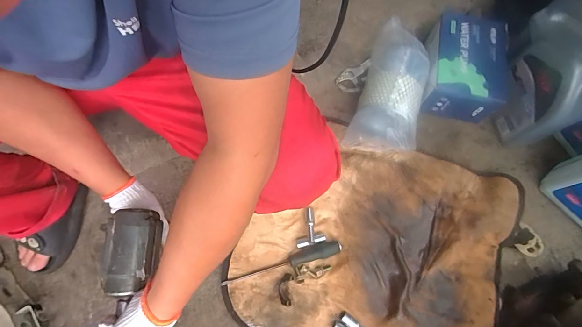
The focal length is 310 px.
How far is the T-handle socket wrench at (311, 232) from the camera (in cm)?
68.9
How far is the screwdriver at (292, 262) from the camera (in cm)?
66.7
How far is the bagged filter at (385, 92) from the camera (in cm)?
74.1
